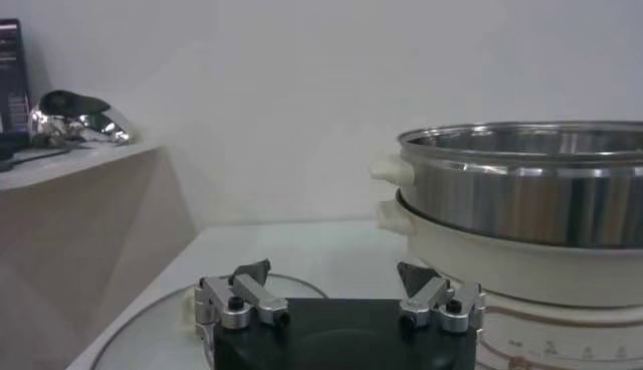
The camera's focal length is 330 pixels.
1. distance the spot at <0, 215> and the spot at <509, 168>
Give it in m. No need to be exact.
approximately 1.07 meters
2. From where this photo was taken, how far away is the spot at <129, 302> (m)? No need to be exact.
approximately 0.85 meters
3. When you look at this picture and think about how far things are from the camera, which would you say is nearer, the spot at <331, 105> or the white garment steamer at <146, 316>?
not found
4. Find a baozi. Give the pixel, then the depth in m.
baozi not found
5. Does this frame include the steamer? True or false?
true
